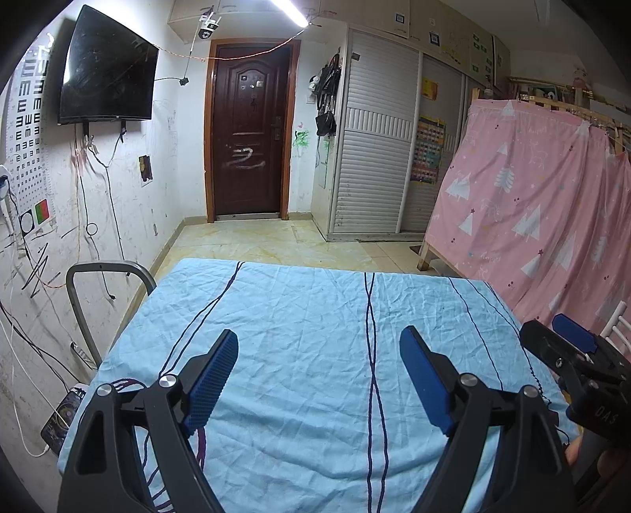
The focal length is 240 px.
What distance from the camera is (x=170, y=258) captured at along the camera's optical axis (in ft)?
5.847

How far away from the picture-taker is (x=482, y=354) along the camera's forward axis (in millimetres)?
249

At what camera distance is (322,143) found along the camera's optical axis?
2054mm

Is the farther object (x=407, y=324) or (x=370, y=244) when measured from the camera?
(x=370, y=244)

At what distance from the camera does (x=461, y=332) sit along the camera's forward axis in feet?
0.929

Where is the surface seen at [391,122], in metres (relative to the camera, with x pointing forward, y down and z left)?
(1.762, -1.276, -0.652)

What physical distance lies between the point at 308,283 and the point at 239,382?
0.610ft

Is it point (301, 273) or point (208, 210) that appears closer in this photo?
point (301, 273)

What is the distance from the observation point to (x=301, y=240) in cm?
222.6

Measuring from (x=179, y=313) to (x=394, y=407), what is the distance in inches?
10.63

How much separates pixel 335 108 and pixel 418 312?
75.49 inches

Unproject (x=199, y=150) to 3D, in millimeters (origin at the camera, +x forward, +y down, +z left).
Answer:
(2041, -1198, 1192)

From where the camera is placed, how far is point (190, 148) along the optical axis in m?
1.991

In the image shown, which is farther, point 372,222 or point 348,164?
point 372,222

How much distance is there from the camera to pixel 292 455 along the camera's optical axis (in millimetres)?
147

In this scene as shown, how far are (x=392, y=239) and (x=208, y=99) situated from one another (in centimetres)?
237.6

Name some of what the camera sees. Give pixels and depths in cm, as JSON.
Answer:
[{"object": "light blue cloth", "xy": [308, 316], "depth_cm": 29.5}, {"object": "dark door", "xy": [249, 134], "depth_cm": 217.2}]

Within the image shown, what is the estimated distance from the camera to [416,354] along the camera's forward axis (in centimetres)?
9.5
